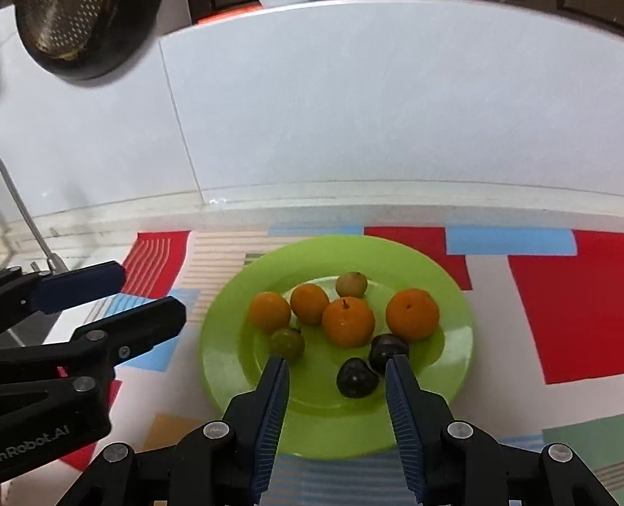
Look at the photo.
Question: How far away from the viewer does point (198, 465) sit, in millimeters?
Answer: About 61 millimeters

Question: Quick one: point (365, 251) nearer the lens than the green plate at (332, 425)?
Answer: Nope

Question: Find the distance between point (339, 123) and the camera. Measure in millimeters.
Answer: About 315 millimeters

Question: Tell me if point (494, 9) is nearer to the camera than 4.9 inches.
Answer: Nope

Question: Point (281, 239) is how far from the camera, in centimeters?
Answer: About 36.6 centimeters

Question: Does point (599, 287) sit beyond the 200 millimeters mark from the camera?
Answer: Yep

